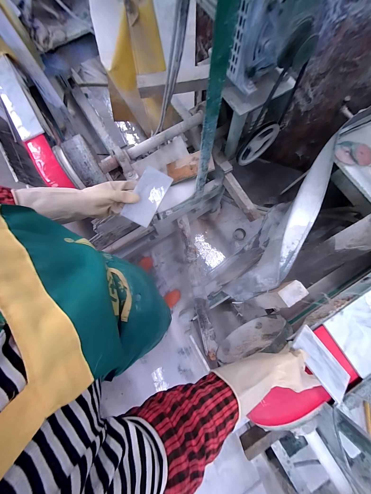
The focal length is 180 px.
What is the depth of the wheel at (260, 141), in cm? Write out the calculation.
Edge pixels: (277, 122), (238, 164)
Actual span ≈ 26.0 cm
Apparent span = √((277 − 238)² + (164 − 122)²) = 57 px
Distance from the camera = focal length × actual span / apparent span = 180 × 26.0 / 57 = 82.1 cm
